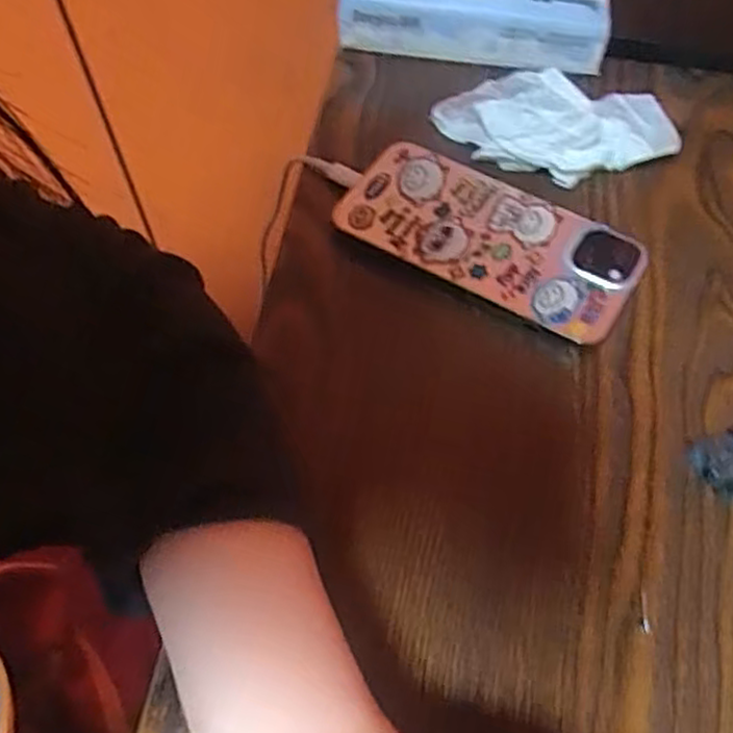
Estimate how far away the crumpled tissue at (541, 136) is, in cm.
38.0
